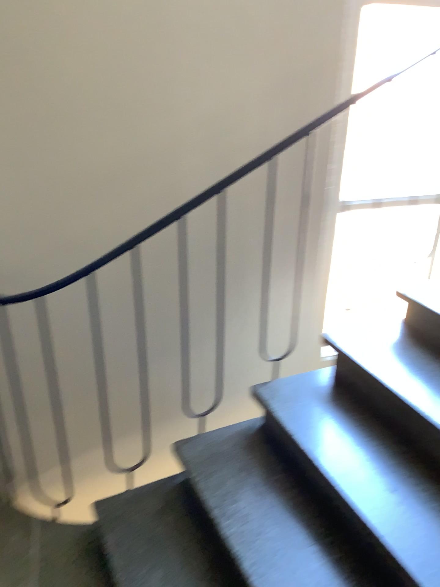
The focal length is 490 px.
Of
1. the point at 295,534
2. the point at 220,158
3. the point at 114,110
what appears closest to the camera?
the point at 295,534

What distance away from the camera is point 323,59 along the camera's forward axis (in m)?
1.84

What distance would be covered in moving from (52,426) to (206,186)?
46.8 inches

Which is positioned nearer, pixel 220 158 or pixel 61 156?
pixel 61 156

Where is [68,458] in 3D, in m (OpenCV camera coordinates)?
(-0.66, 0.76, 2.15)

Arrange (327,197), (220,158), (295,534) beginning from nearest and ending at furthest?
(295,534)
(220,158)
(327,197)

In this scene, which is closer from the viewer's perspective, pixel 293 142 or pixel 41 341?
pixel 293 142

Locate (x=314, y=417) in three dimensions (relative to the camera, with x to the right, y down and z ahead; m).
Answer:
(0.33, 0.46, 1.71)

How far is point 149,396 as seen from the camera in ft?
7.10

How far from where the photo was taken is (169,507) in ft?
5.69

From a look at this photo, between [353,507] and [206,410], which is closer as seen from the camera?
[353,507]

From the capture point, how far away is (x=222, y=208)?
1.67 m

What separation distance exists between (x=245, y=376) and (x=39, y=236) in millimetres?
1122

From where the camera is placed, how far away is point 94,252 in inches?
71.7

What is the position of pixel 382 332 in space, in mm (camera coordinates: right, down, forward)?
(657, 182, 1954)

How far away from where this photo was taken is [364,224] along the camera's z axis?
1913 mm

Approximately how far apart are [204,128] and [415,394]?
118 centimetres

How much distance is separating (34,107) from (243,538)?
58.7 inches

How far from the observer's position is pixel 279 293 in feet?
7.17

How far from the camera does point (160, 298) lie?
1998mm

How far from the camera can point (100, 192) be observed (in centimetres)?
175

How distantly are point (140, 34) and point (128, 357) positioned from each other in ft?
3.98

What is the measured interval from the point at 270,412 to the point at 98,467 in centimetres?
95
